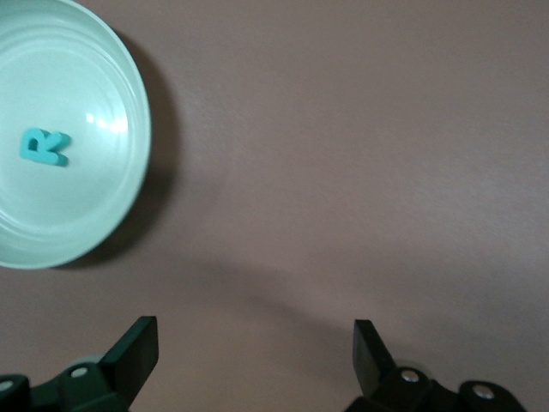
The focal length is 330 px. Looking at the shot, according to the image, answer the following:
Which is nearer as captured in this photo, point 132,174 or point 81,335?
point 132,174

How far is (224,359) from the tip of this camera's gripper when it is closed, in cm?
11.2

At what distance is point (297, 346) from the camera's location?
25.0 centimetres

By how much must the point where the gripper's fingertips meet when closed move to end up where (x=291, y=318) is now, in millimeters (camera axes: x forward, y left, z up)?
(85, -21, -20)

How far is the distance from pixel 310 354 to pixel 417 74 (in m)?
0.217

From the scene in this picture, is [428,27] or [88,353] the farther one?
[88,353]

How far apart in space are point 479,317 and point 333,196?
0.135m

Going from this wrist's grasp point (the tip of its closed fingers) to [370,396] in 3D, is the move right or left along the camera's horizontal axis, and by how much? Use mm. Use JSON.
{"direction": "right", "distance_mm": 36}

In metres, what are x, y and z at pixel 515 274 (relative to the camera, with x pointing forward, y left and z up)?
(0.231, -0.167, -0.045)

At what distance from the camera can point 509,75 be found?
0.225 meters

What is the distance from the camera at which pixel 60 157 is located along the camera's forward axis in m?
0.251

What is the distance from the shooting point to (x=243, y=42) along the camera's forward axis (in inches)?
9.59

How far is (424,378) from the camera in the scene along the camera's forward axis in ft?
0.339

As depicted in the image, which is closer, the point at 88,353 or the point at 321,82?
the point at 321,82

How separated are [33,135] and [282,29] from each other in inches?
8.09

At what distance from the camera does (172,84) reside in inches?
9.85

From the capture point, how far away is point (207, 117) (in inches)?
9.79

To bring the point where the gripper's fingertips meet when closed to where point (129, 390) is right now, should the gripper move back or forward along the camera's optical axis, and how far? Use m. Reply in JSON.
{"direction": "back", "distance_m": 0.042}

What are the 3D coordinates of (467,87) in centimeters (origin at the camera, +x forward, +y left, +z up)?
(22.9, -13.2, 8.5)

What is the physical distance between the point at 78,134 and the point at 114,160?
3.7cm

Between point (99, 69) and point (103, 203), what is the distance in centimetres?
10.2

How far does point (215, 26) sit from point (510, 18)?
0.205 metres

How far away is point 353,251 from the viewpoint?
0.793 ft

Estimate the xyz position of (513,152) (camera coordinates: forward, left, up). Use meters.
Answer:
(0.227, -0.163, 0.039)

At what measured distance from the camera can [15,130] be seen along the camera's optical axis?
26.2 centimetres
